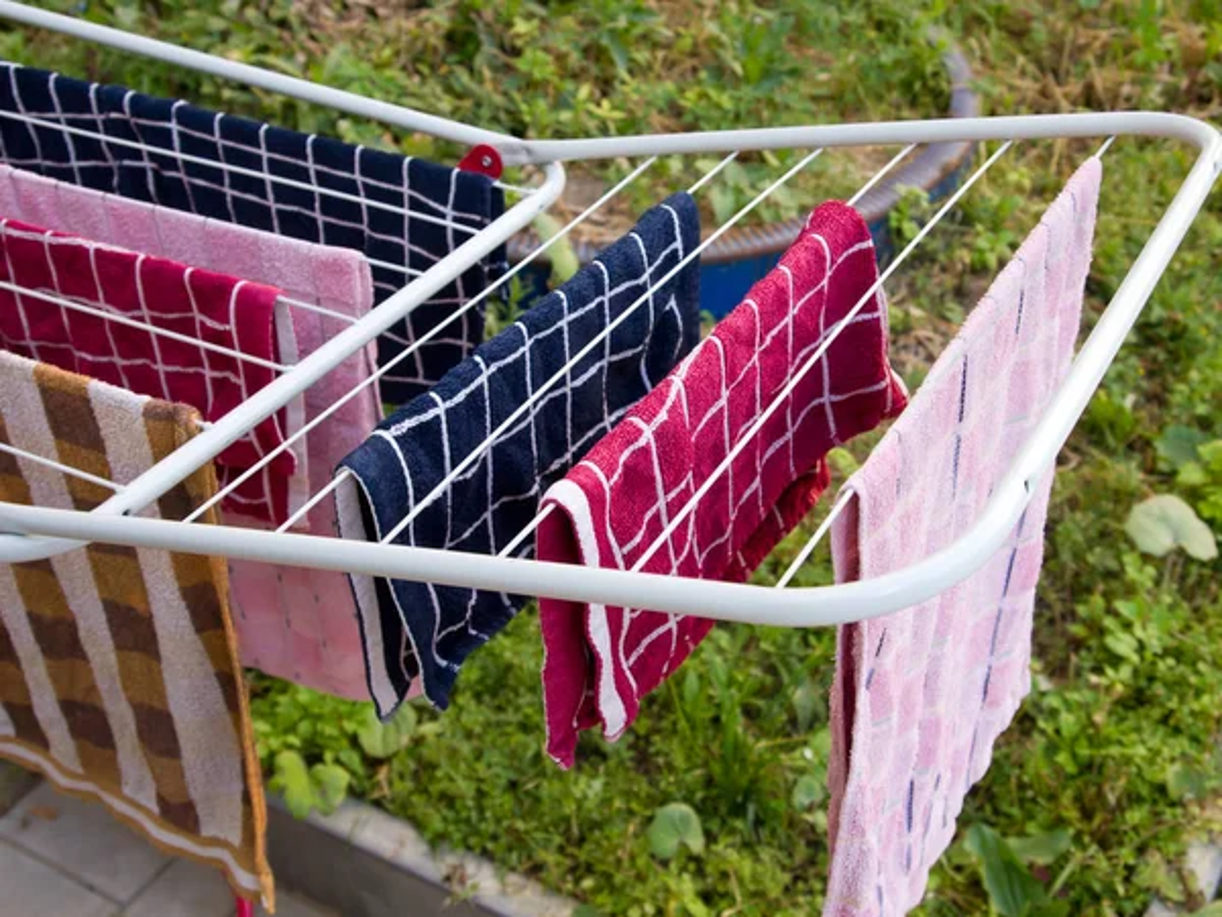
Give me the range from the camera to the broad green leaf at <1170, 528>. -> 2.38m
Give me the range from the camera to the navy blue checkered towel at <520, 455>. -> 1.42m
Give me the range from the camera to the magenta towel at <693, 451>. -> 1.32m
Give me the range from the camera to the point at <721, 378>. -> 1.33m
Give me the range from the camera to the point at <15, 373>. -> 1.42m
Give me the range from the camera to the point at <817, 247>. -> 1.41m
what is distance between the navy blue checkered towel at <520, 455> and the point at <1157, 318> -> 1.64m
